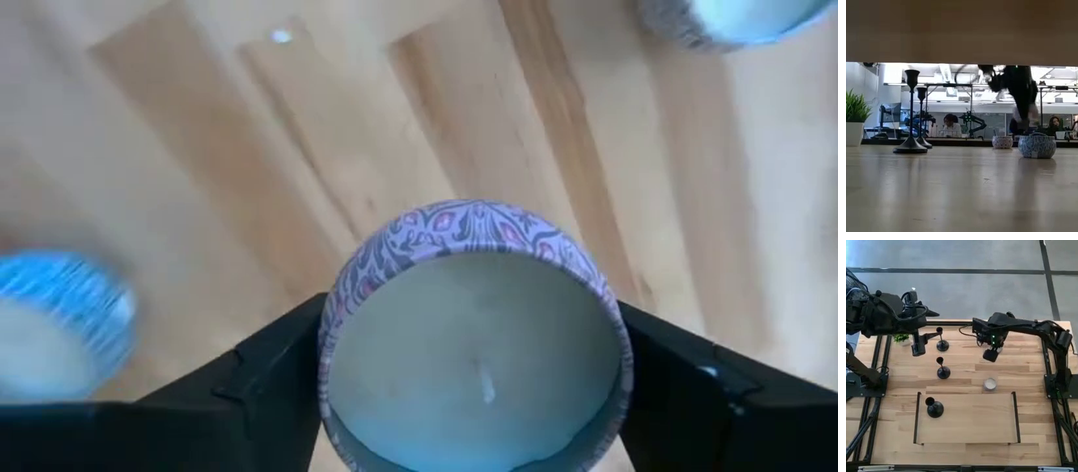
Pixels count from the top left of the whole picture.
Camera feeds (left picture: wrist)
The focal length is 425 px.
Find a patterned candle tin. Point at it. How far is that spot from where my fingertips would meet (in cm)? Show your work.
Where the fingertips would meet: pixel (468, 307), depth ≈ 10.9 cm
Patterned candle tin: pixel (474, 354), depth ≈ 8.8 cm
Forward = object depth - fingertip depth = 8.8 - 10.9 = -2.1 cm
Right of the fingertips ≈ -0.1 cm
Down from the fingertips ≈ 0.6 cm
Straight-line distance = √(forward² + right² + down²) = √((-2.1)² + (-0.1)² + 0.6²) = 2.2 cm
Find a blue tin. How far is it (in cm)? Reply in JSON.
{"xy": [59, 321], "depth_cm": 15.3}
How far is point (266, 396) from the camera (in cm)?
6.5
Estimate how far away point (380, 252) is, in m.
0.08
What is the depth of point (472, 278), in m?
0.08
